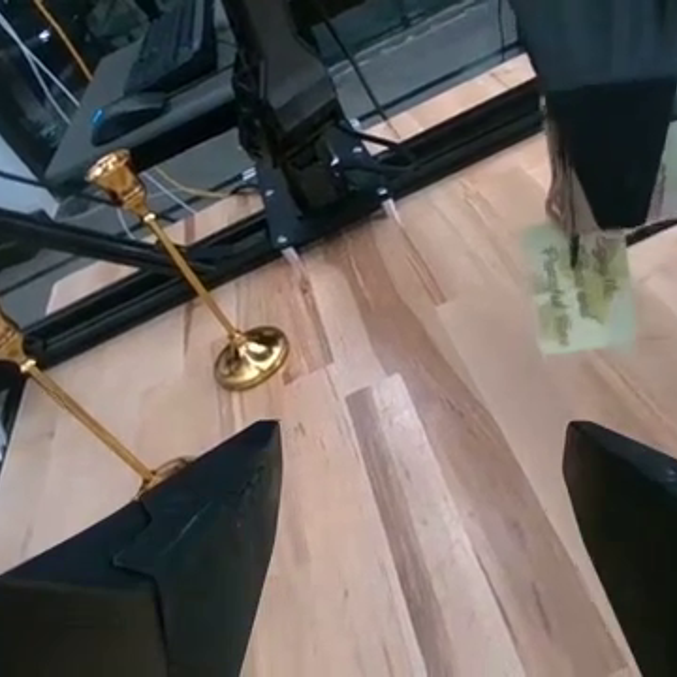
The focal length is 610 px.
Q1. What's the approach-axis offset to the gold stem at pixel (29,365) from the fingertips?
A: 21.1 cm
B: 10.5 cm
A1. A

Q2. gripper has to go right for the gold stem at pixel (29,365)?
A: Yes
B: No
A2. B

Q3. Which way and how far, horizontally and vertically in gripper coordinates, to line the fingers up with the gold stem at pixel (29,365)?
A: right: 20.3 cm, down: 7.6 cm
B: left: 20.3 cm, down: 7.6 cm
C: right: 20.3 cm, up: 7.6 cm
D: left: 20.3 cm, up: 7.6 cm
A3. B

